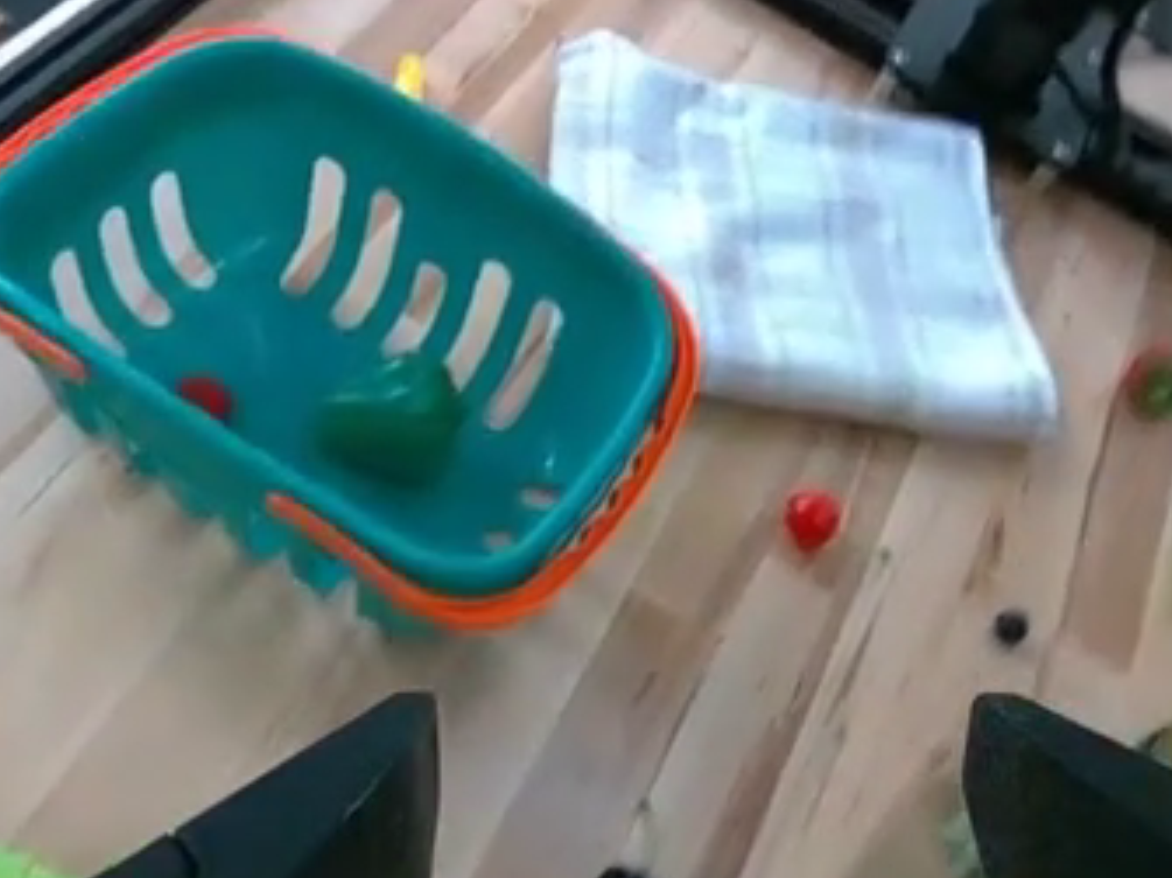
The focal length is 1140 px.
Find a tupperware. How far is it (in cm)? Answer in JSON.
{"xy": [57, 232], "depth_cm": 39.7}
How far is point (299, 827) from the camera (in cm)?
7.6
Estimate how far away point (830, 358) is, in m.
0.525
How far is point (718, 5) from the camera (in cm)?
67.4
